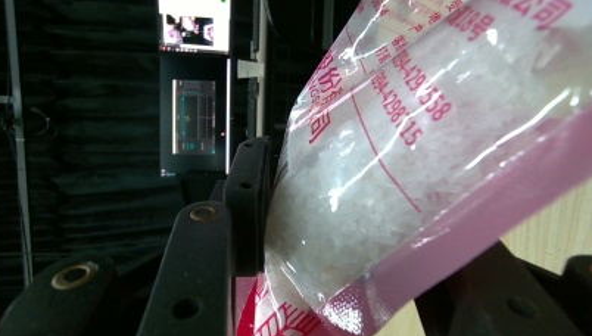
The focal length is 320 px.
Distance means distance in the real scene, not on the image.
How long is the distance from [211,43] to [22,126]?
132.6 cm

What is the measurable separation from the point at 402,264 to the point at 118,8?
232.7cm

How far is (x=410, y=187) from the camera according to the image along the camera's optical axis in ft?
0.221

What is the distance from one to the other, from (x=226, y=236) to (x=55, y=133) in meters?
2.394

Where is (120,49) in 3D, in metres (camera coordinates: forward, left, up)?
(1.915, 1.073, 0.723)

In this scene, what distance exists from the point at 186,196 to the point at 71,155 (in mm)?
826

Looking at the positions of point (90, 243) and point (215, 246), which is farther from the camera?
point (90, 243)

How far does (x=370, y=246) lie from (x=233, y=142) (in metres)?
1.721

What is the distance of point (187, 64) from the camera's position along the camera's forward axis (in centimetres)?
163.8

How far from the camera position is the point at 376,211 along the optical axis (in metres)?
0.071

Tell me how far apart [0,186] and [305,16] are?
213.8cm

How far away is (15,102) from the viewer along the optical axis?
1.876 meters

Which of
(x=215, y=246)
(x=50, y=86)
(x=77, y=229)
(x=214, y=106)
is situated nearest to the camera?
(x=215, y=246)

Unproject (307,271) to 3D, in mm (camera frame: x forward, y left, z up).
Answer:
(81, -3, -26)

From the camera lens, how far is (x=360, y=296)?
0.234 feet

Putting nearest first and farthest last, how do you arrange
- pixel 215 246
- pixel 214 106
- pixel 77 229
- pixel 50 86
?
pixel 215 246, pixel 214 106, pixel 50 86, pixel 77 229

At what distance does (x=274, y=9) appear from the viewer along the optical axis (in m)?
1.025

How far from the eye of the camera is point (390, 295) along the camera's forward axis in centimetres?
6.7

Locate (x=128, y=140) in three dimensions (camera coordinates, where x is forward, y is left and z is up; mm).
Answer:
(2010, 1063, 173)

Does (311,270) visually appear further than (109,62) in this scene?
No

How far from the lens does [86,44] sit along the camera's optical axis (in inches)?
74.26

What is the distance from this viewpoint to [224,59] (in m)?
1.654

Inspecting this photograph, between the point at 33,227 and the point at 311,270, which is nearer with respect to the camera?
the point at 311,270
